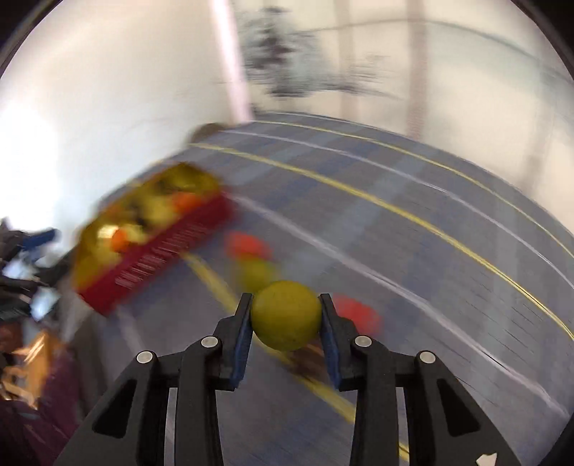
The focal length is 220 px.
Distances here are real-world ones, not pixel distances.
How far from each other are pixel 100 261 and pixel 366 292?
0.373 metres

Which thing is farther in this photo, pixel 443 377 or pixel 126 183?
pixel 126 183

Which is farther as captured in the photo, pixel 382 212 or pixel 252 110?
pixel 252 110

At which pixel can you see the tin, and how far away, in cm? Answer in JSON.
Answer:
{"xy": [169, 244], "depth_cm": 21.9}

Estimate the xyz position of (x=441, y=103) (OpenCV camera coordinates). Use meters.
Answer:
(0.552, -0.495, 0.512)

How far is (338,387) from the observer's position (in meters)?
0.062

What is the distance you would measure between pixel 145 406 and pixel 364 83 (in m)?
1.196

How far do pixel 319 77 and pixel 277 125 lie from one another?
785 millimetres

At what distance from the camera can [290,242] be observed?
9.42 inches

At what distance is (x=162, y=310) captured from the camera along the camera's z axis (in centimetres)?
19.2

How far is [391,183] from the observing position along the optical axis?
0.989 ft

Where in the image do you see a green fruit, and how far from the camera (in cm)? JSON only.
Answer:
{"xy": [286, 320], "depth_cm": 9.6}

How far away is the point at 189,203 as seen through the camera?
27.8 centimetres

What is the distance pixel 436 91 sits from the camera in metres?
0.500

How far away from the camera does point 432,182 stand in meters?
0.299

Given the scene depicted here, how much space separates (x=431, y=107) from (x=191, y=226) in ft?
2.804

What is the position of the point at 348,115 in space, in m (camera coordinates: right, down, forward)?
(0.349, -0.703, 1.036)

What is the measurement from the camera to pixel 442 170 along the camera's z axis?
0.328 metres

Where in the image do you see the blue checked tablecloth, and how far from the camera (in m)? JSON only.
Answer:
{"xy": [413, 258], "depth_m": 0.202}
